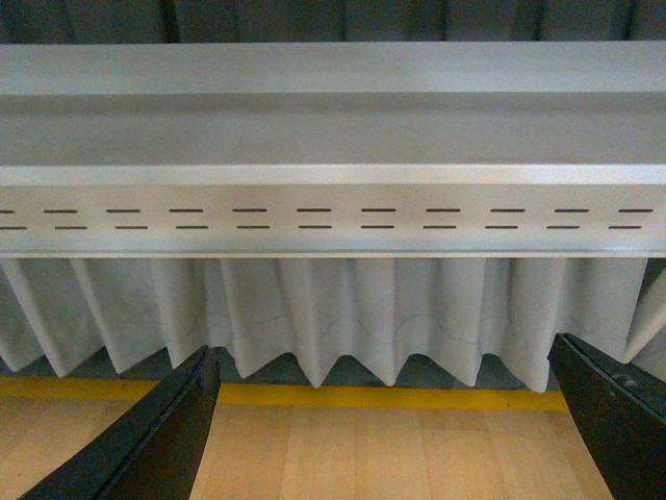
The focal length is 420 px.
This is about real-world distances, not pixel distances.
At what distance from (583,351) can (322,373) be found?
710 mm

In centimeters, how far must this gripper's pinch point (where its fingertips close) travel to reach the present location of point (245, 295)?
66.9

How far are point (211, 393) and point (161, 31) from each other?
621mm

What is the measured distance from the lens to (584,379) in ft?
0.28

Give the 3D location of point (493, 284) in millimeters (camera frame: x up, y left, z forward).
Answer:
(-55, -295, 760)

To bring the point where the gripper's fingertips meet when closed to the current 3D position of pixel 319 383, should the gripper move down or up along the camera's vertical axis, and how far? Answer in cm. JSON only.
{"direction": "down", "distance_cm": 21.4}

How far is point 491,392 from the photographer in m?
0.78

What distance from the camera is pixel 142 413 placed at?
7.5cm

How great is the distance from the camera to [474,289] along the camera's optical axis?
70.8 cm

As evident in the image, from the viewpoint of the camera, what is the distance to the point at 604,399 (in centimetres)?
8.1

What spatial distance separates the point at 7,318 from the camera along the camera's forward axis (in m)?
0.84

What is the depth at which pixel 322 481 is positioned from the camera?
0.67 m

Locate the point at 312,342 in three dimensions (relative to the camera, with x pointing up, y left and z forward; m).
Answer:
(-0.160, 0.038, 0.761)

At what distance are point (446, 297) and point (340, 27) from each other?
0.47 metres

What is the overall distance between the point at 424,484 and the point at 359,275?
1.156 ft

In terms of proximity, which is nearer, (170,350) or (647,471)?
(647,471)

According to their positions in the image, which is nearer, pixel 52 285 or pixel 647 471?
pixel 647 471

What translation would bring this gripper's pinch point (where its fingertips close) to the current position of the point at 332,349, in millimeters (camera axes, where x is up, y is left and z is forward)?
(-159, 10, 699)

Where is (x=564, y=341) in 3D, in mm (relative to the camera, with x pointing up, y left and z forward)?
(-20, -54, 96)

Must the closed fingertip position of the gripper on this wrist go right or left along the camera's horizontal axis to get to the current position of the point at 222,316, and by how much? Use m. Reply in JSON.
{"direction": "left", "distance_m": 0.228}

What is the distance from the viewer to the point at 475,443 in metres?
0.72

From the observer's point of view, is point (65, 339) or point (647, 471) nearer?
point (647, 471)

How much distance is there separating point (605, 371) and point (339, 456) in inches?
27.52

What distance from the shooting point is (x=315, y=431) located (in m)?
0.73

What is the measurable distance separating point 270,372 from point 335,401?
13.9cm
